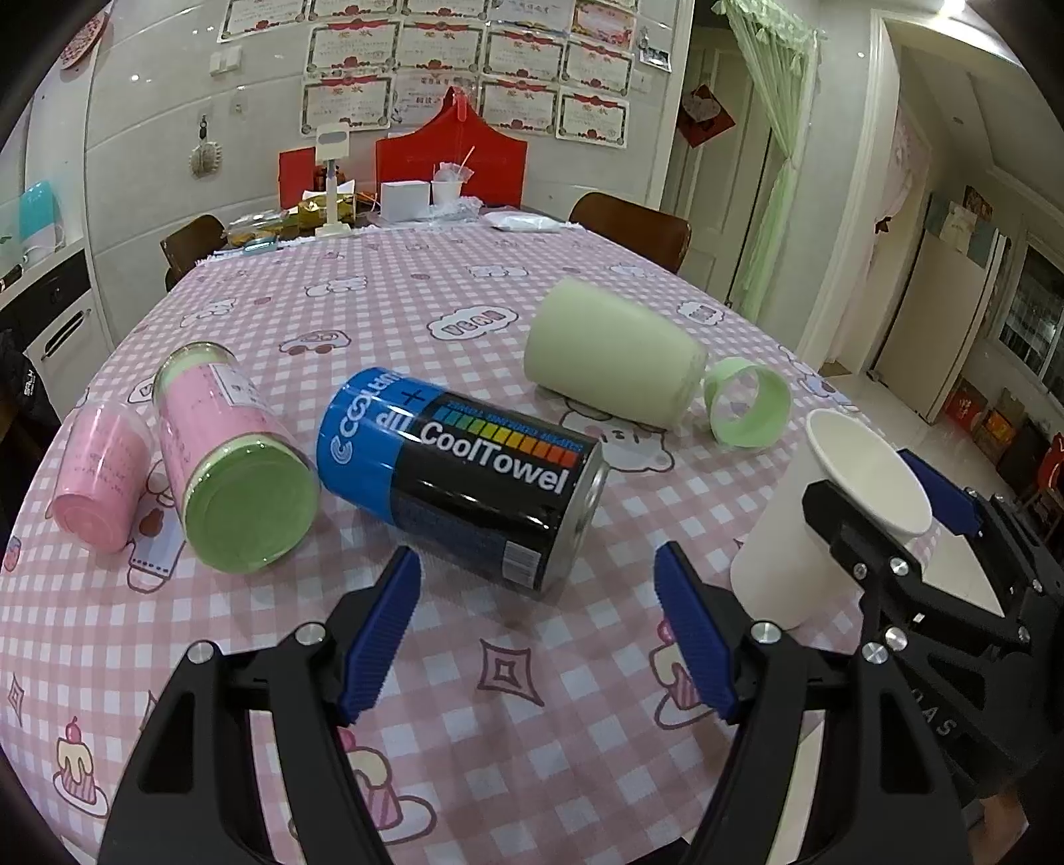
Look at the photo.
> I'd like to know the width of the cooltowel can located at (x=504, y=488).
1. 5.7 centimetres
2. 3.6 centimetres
1
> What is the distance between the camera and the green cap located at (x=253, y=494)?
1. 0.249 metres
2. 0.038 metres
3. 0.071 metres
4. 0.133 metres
4
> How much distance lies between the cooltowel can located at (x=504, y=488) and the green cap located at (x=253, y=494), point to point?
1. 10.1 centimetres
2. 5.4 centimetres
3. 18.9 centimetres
1
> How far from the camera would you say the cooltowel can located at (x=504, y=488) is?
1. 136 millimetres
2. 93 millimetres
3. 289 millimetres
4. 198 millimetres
1
